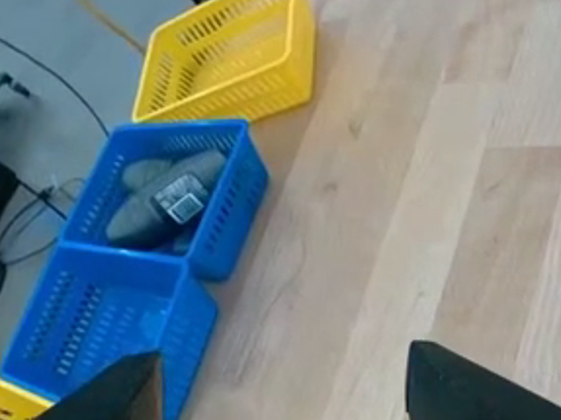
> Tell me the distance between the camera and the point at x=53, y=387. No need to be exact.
approximately 0.47 m
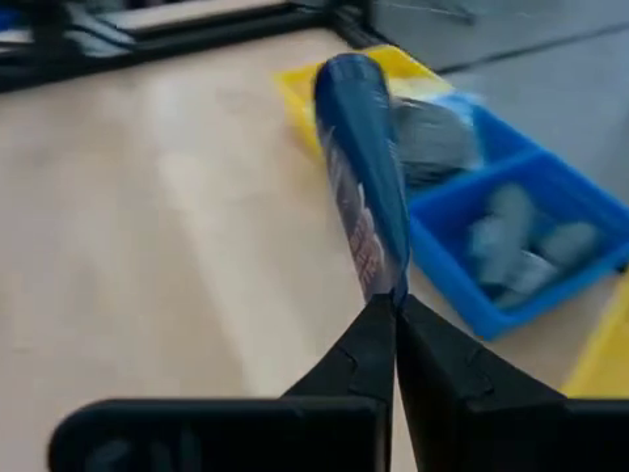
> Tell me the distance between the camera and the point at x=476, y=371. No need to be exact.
approximately 0.06 m
